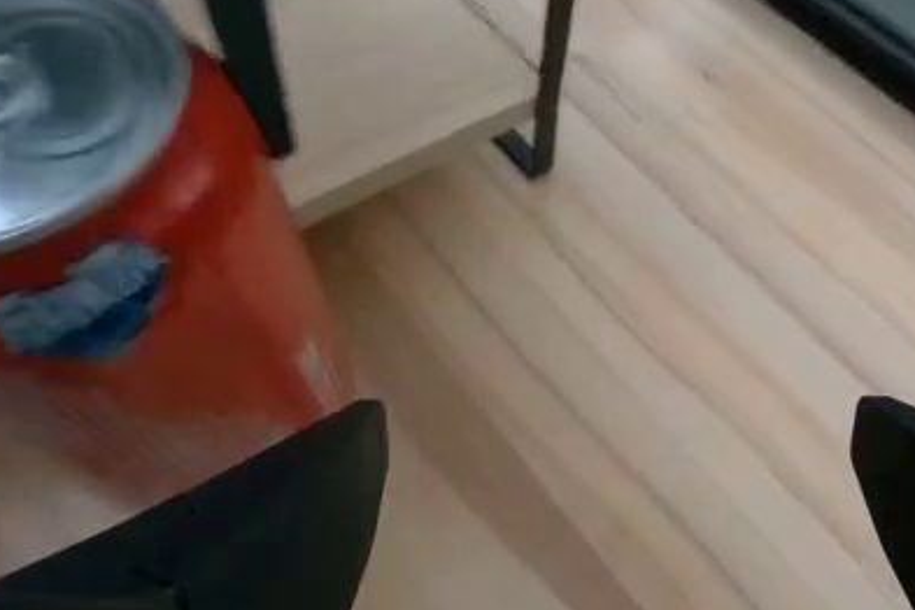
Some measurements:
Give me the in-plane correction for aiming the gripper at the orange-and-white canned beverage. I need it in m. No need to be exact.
Left by 0.08 m, up by 0.02 m.
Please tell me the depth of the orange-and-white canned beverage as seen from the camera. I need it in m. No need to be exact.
0.10 m.
